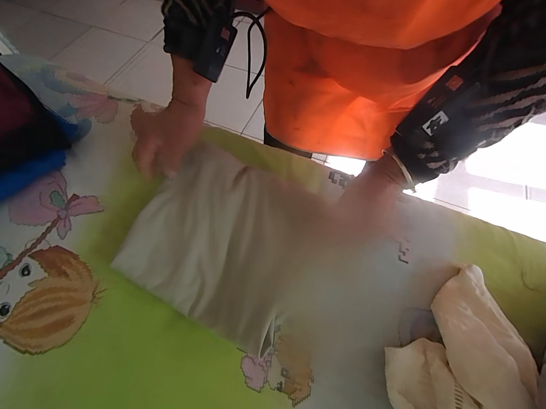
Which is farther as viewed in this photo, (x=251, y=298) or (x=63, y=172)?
(x=63, y=172)

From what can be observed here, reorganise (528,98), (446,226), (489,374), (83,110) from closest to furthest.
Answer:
(528,98), (489,374), (446,226), (83,110)

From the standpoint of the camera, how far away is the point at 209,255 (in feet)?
1.190

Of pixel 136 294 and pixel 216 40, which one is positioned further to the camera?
pixel 136 294

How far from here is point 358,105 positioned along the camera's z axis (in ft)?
1.634

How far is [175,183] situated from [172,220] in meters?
0.063

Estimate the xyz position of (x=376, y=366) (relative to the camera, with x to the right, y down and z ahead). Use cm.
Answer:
(14.0, 22.0, 34.4)

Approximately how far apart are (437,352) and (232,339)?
262 millimetres

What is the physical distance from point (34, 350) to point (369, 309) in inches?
18.18

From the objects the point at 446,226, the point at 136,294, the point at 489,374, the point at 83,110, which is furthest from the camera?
the point at 83,110

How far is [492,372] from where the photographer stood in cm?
28.2

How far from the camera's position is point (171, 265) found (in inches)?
14.16

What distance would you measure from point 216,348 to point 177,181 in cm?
25.8

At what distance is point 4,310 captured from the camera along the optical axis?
35.4 cm

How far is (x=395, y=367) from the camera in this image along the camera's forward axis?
1.025 feet

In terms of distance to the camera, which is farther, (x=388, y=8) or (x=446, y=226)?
(x=446, y=226)

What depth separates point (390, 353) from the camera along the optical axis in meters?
0.322

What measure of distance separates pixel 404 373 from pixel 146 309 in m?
0.354

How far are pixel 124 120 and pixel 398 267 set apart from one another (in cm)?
56.8

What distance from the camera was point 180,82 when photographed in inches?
14.25

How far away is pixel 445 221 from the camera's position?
42.4 centimetres

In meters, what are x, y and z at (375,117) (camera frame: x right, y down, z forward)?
(0.199, -0.170, 0.496)

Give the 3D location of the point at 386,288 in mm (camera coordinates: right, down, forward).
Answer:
(175, 129, 391)
